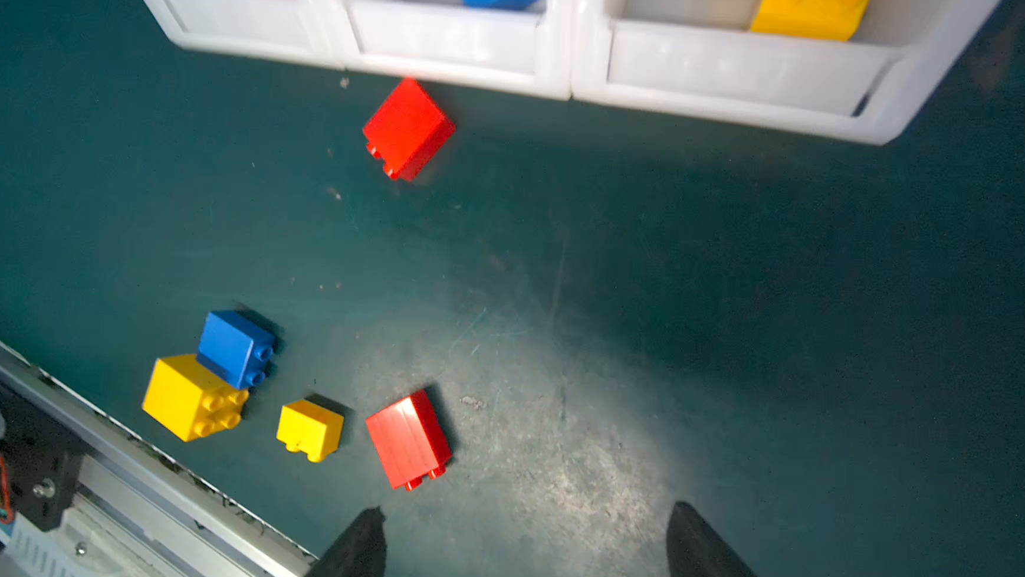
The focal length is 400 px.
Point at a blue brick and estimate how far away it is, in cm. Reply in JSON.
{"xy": [236, 347], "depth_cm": 23.8}
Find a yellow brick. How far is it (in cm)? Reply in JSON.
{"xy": [193, 404], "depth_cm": 22.7}
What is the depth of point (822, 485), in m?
0.174
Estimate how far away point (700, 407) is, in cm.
18.6
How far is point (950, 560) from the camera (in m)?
0.162
